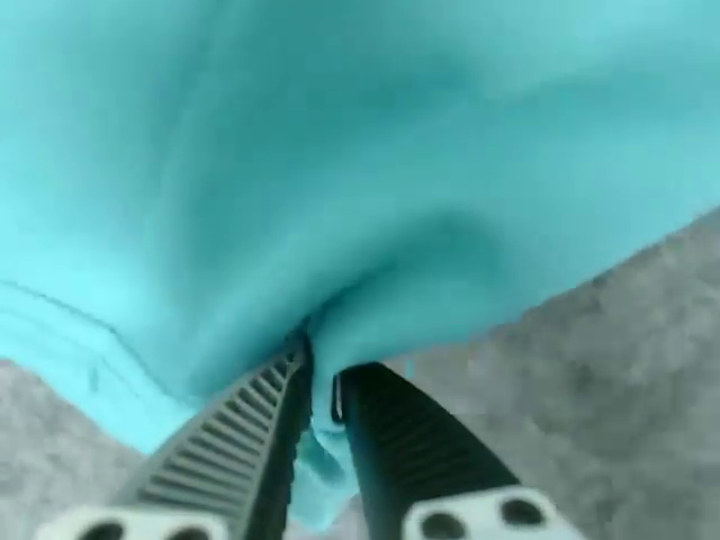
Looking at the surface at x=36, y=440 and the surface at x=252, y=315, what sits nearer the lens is the surface at x=252, y=315.
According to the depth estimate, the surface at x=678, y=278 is 11.9cm from the camera.
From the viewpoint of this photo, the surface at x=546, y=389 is 13.1cm away.
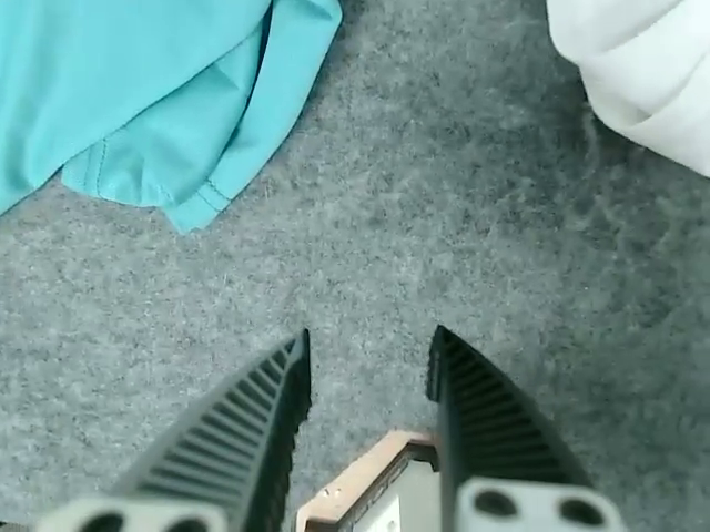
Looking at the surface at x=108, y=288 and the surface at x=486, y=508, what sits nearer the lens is the surface at x=486, y=508.
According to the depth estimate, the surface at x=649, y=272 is 20.6cm from the camera.
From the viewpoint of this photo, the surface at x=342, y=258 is 21.3cm away.
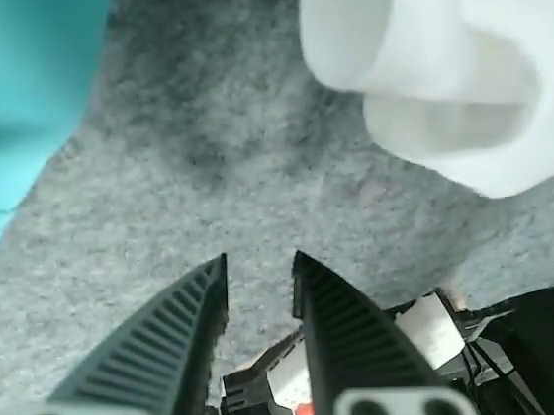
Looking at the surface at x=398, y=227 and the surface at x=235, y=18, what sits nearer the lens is the surface at x=235, y=18.
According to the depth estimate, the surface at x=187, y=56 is 10.3cm from the camera.
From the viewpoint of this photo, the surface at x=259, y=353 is 22.1cm away.
